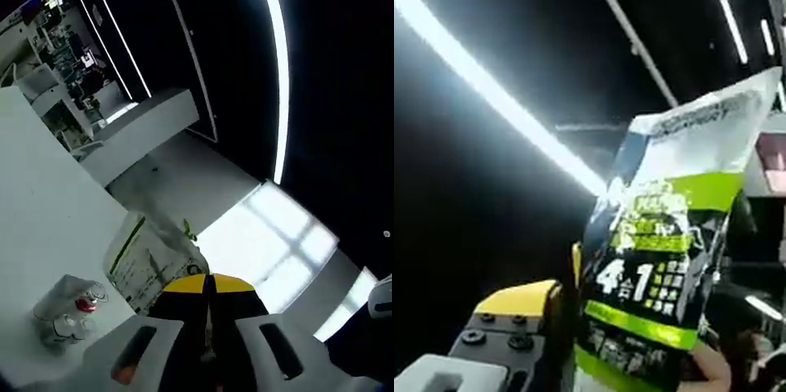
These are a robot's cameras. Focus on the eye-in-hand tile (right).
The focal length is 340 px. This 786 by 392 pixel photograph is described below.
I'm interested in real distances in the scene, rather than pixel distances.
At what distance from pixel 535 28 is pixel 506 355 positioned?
2.747 meters

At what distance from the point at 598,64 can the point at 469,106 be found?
4.456 feet

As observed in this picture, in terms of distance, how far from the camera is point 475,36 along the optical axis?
209.5 cm

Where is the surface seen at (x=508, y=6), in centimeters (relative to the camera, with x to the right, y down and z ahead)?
(-68.9, -133.7, 222.6)

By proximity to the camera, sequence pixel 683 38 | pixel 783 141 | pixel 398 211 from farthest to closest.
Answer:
1. pixel 683 38
2. pixel 398 211
3. pixel 783 141

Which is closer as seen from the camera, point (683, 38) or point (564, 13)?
point (564, 13)

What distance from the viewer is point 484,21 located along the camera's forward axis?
2.114m

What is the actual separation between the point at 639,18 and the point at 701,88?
4.960 feet

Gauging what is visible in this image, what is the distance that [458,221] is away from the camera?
2184mm

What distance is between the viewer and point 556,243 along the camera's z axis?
2.784m

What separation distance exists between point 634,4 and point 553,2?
111.2 centimetres

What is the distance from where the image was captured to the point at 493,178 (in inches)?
93.39

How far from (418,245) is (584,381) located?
4.897ft

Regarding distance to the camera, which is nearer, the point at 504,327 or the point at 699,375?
the point at 504,327

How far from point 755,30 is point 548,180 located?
15.528ft

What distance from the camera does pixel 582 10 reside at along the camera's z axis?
2742mm

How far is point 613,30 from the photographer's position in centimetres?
305.7

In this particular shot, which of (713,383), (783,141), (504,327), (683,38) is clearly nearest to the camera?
(504,327)

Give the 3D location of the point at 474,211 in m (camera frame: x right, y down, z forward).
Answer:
(-0.803, 0.129, 2.266)

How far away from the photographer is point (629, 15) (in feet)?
10.246

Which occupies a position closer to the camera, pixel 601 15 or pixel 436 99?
pixel 436 99

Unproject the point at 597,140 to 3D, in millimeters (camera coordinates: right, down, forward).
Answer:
(16, -125, 769)

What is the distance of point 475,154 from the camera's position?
2.257 meters
